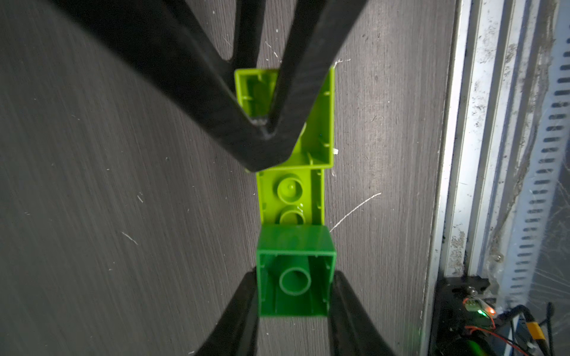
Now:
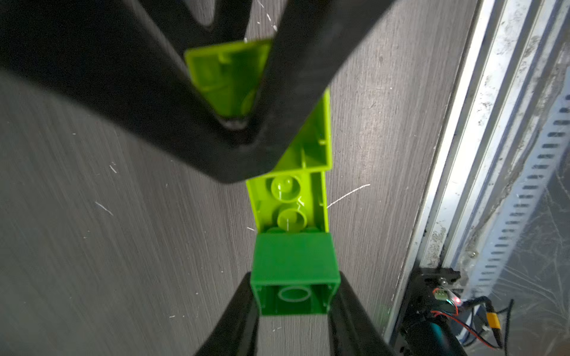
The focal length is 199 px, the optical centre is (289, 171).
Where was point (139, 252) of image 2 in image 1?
[160, 281]
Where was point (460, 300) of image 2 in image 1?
[495, 311]
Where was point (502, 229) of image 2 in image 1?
[523, 228]
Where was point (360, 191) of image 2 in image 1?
[373, 200]
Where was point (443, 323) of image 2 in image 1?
[481, 340]
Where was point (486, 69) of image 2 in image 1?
[473, 77]
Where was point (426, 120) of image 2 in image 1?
[426, 127]
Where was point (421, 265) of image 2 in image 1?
[446, 275]
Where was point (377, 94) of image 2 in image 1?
[377, 108]
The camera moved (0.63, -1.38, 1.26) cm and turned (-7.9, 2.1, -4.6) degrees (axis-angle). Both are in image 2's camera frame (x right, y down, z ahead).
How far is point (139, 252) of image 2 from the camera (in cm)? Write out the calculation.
Match in image 1: (160, 281)
Lens distortion: small, but non-square pixels can throw off triangulation
Estimated depth ≈ 25.7 cm
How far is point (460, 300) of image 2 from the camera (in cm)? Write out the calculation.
Match in image 1: (495, 311)
Lens distortion: small, but non-square pixels can throw off triangulation
Estimated depth ≈ 24.0 cm
